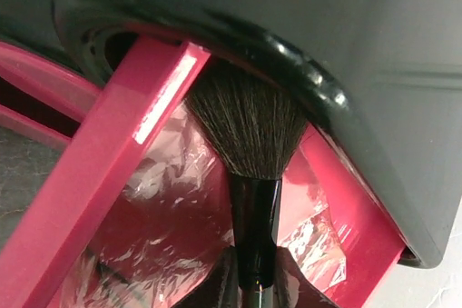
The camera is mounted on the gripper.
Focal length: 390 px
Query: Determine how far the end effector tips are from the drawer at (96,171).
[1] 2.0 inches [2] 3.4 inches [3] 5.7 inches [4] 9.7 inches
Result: 2
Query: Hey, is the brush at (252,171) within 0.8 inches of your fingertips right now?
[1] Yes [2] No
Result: 2
